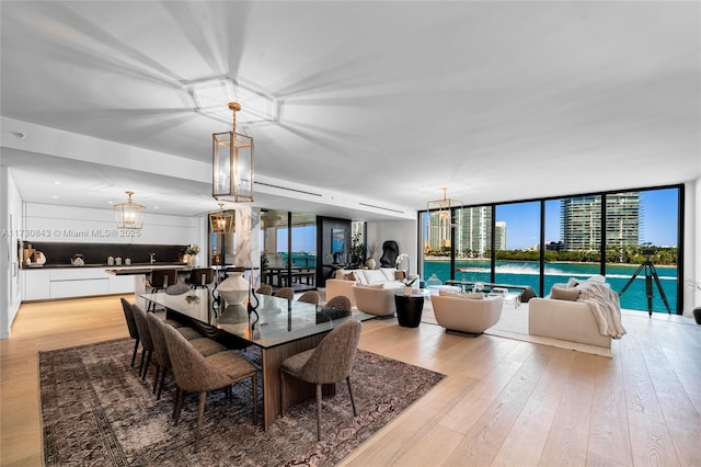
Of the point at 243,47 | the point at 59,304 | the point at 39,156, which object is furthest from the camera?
the point at 59,304

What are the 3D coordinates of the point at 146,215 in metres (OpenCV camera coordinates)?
(-5.97, -0.53, 9.08)

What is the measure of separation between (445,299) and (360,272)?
3224mm

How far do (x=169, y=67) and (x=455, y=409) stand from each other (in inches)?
136

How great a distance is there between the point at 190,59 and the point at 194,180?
287cm

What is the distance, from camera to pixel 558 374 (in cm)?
322

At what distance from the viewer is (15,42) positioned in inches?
79.9

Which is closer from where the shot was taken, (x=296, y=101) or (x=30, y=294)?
(x=296, y=101)

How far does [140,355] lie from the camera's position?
380 cm

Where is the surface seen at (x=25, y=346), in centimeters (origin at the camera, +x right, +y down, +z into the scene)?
(-429, 150, 410)

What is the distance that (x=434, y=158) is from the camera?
464 cm

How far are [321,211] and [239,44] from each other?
20.2 ft

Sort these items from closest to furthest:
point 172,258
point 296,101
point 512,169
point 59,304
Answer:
point 296,101 → point 512,169 → point 59,304 → point 172,258

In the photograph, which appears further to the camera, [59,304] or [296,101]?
[59,304]

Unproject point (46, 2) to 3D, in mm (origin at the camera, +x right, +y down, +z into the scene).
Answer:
(-1678, -1273, 1715)

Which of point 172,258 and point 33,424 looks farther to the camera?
point 172,258

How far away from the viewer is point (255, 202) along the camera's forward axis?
6824 millimetres

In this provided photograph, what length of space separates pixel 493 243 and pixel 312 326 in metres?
7.67

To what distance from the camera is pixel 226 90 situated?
8.61 feet

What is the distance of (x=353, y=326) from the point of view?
222 cm

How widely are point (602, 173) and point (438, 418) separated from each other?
531 centimetres

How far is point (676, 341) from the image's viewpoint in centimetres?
435

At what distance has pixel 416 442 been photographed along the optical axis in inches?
83.4
